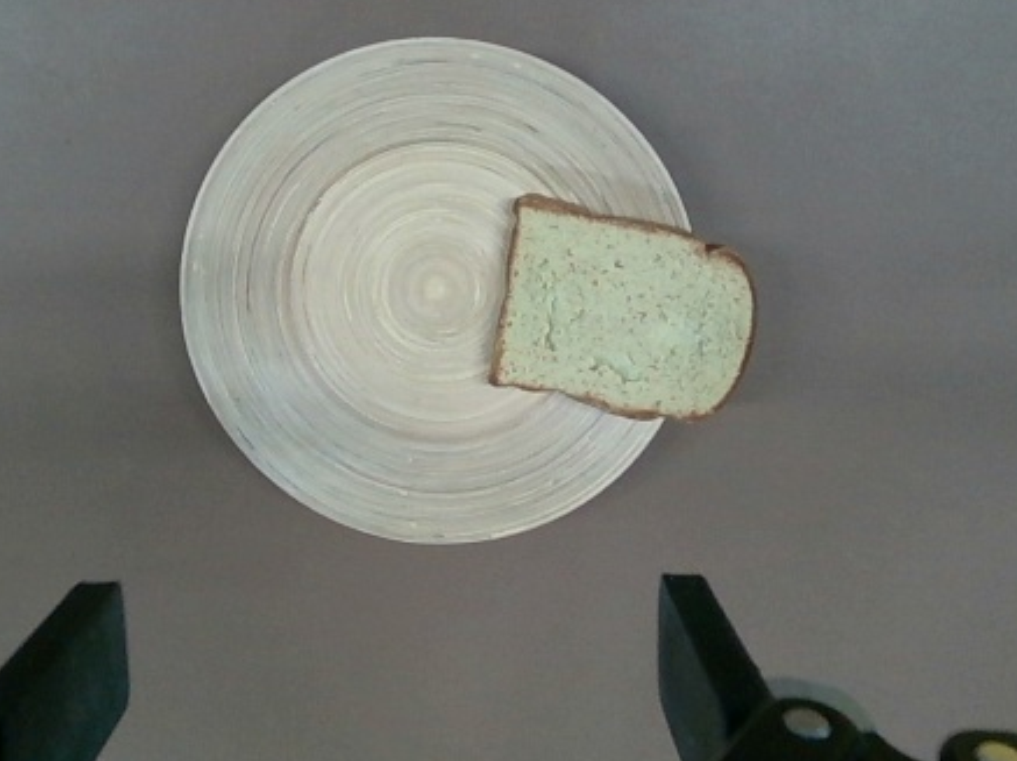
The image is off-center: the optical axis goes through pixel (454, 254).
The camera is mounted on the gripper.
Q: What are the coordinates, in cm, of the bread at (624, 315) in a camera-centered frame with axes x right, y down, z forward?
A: 9.6, 3.4, 50.9
